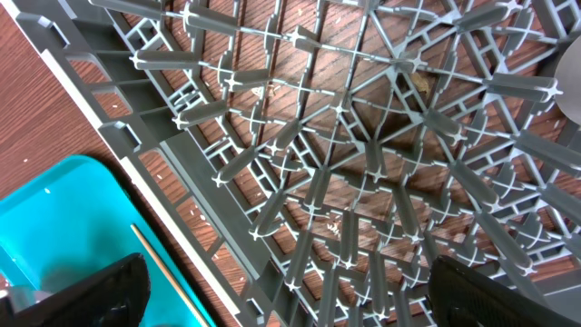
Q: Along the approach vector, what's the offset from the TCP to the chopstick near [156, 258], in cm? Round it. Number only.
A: 22
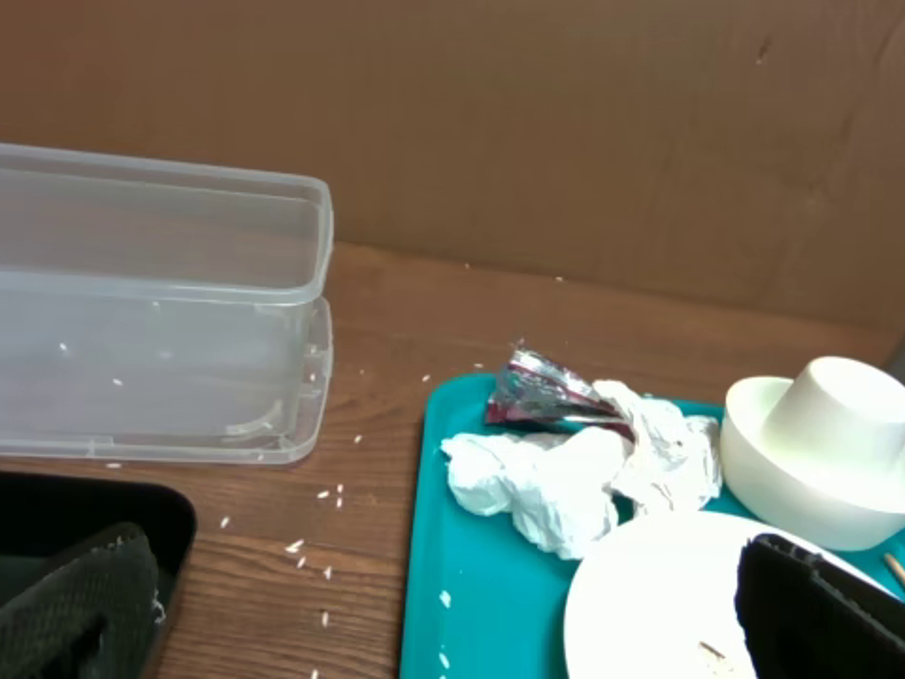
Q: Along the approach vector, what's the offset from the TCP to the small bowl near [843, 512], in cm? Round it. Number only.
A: 17
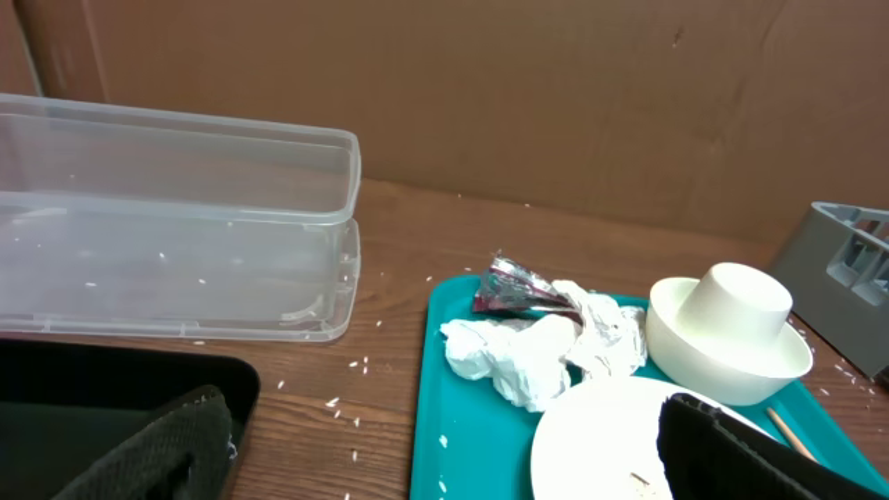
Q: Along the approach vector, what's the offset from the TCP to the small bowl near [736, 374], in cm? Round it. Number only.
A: 17
